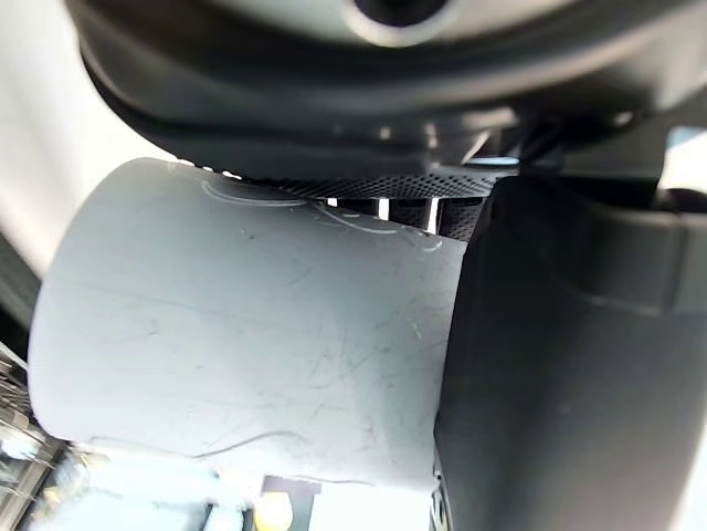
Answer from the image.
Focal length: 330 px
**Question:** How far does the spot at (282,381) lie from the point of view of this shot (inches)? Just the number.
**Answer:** 2.6

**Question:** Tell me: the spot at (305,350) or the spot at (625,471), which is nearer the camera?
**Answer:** spot at (625,471)

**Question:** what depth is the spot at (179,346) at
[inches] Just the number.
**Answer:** 2.5

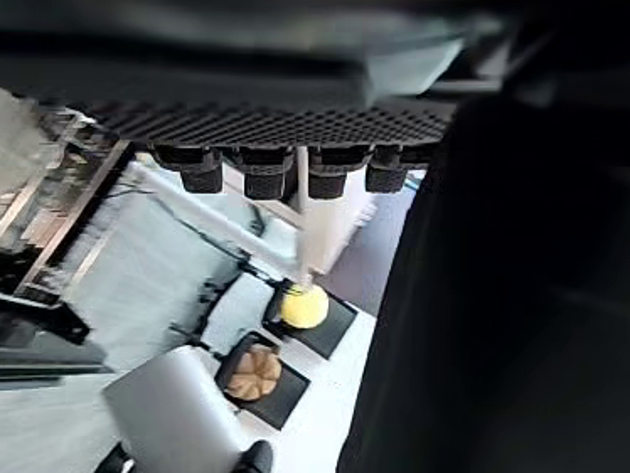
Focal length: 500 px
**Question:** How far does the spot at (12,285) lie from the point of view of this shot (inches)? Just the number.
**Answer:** 20.3

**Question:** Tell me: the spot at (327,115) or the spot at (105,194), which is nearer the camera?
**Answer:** spot at (327,115)

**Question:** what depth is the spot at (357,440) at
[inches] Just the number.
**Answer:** 2.6

